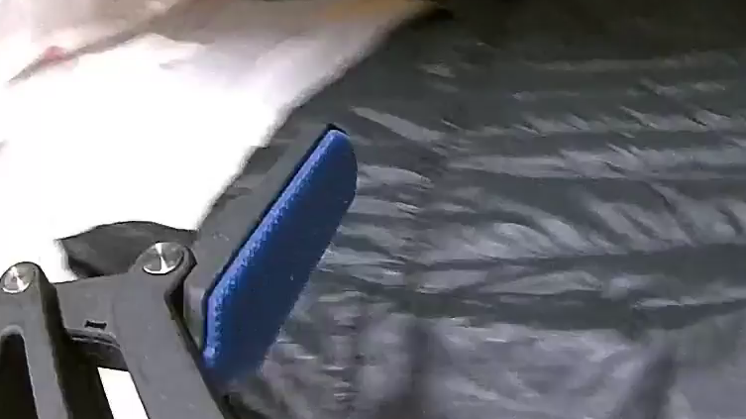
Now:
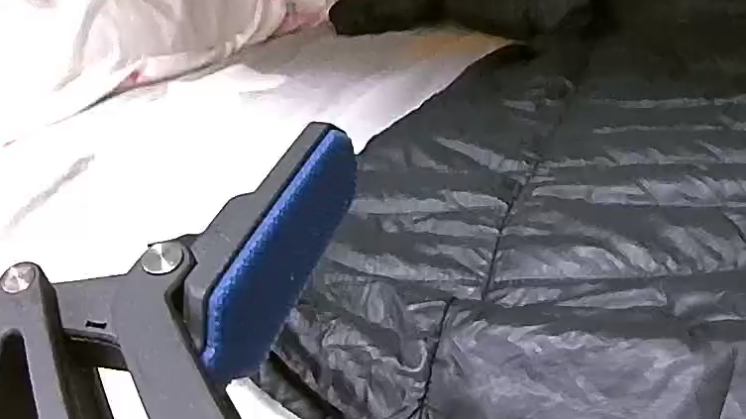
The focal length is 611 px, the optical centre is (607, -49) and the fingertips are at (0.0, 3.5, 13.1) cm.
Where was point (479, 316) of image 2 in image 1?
[401, 307]
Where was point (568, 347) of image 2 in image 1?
[497, 340]
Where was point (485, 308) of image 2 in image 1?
[408, 297]
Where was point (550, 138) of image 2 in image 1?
[468, 105]
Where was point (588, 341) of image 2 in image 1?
[518, 333]
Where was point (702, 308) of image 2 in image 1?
[636, 292]
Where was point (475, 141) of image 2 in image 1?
[391, 110]
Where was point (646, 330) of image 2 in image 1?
[580, 319]
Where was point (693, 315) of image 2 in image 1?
[627, 300]
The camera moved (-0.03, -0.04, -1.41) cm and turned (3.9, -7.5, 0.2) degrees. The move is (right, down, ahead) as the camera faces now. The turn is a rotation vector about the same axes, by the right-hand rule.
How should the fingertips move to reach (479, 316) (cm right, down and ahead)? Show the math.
Same point in image 1: (401, 307)
Lens distortion: significant, but it mostly cancels in the depth
Without the rotation = (401, 307) rotated by (-3.9, 7.5, -0.2) degrees = (481, 352)
Disparity in y = 352 - 316 = 36 px
Pixels from centre = 352 - (-49) = 401 px
Depth = (focal length * move down - pixels from centre * move ahead) / disparity = (611 * (-0.04) - 401 * (-1.41)) / 36 = (-24.44 - (-565.41)) / 36 = 540.97 / 36 = 15.0 cm
Right of the camera ~ -3.7 cm
Down from the camera ~ 10.5 cm
From the fingertips = (right, down, depth) - fingertips = (-3.7, 10.5, 15.0) - (0.0, 3.5, 13.1) = (-3.7, 7.0, 1.9) cm
Is that point where the fingertips would close? no
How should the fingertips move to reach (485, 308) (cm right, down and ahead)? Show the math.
Same point in image 1: (408, 297)
Lens distortion: significant, but it mostly cancels in the depth
Without the rotation = (408, 297) rotated by (-3.9, 7.5, -0.2) degrees = (488, 342)
Disparity in y = 342 - 308 = 34 px
Pixels from centre = 342 - (-49) = 391 px
Depth = (focal length * move down - pixels from centre * move ahead) / disparity = (611 * (-0.04) - 391 * (-1.41)) / 34 = (-24.44 - (-551.31)) / 34 = 526.87 / 34 = 15.5 cm
Right of the camera ~ -3.6 cm
Down from the camera ~ 10.5 cm
From the fingertips = (right, down, depth) - fingertips = (-3.6, 10.5, 15.5) - (0.0, 3.5, 13.1) = (-3.6, 7.0, 2.4) cm
Is that point where the fingertips would close? no
